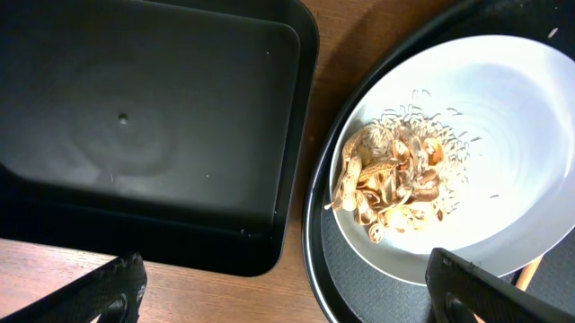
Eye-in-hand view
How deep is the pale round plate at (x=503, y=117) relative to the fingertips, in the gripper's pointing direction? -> 5.0 in
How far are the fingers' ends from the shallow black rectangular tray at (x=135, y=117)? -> 7.2 in
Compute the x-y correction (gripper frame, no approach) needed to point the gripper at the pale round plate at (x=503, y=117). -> right by 6.0 in; up by 0.4 in
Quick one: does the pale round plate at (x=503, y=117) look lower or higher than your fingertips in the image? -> higher
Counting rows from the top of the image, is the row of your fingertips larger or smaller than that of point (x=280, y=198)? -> larger
